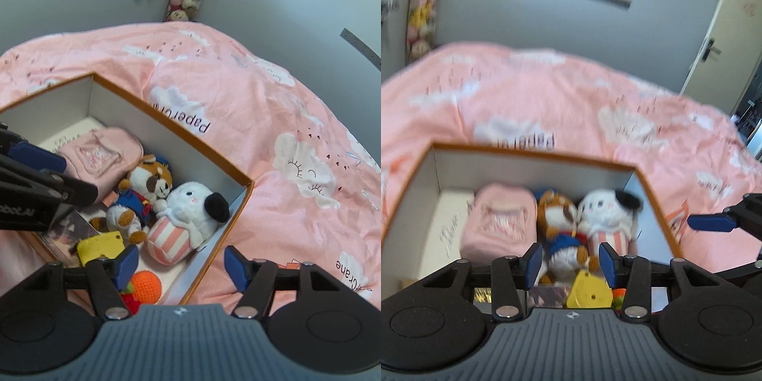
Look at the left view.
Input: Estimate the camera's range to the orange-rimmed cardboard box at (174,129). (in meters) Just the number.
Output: 0.283
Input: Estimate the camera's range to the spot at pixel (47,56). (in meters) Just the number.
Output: 0.401
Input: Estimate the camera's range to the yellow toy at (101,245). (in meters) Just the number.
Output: 0.217
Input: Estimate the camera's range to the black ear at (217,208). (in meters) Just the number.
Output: 0.255
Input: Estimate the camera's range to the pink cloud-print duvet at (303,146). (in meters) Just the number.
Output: 0.474
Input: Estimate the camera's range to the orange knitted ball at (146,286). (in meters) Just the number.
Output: 0.210
